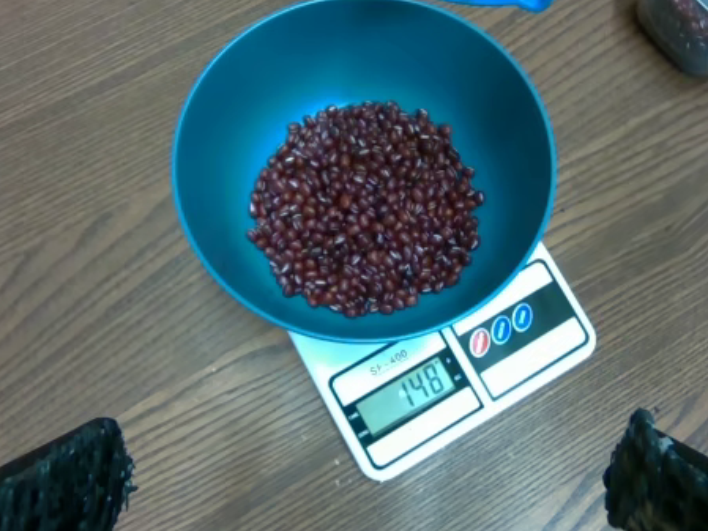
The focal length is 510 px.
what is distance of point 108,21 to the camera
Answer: Close to 0.371 m.
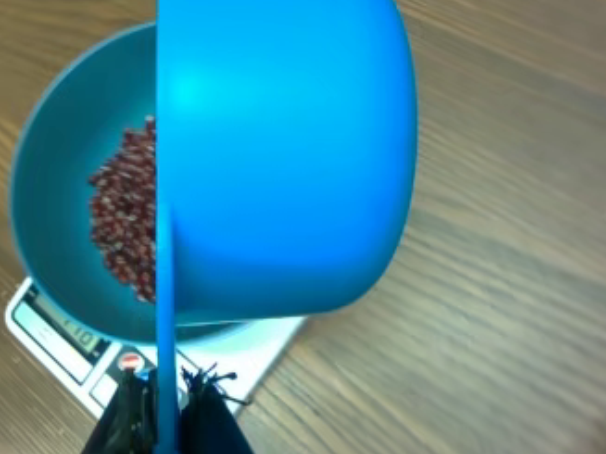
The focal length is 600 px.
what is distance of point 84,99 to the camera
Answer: Close to 0.319 m.
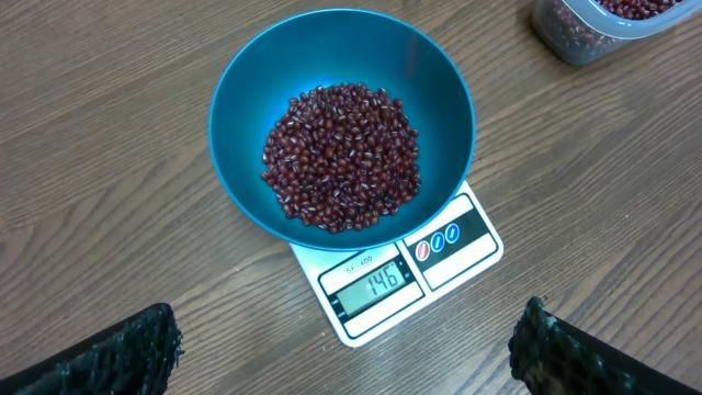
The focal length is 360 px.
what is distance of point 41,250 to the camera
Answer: Close to 0.297 m.
